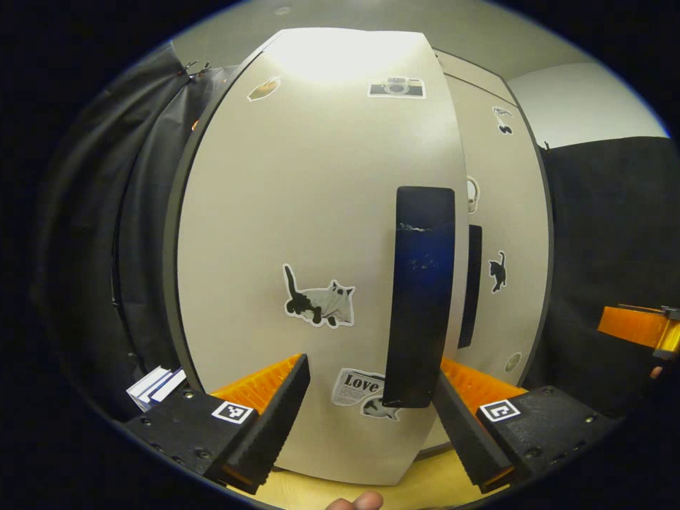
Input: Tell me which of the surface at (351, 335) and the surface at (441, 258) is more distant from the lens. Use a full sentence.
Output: Comparing the surface at (441, 258) and the surface at (351, 335), the more distant object is the surface at (351, 335).
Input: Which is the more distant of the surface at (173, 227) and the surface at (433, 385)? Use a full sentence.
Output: As for the surface at (173, 227) and the surface at (433, 385), the farther away is the surface at (173, 227).
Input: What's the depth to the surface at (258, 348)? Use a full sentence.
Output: From the viewpoint of this photo, the surface at (258, 348) is 165 mm away.
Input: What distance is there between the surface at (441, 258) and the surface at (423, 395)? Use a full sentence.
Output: Taking depth into account, the surface at (441, 258) and the surface at (423, 395) are 96 mm apart.
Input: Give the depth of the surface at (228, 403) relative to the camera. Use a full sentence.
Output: The distance from the camera to the surface at (228, 403) is 67 mm.
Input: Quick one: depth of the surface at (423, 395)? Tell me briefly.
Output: The camera depth at the surface at (423, 395) is 107 mm.
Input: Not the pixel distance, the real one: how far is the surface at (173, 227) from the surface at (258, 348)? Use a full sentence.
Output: The distance separating the surface at (173, 227) and the surface at (258, 348) is roughly 160 mm.
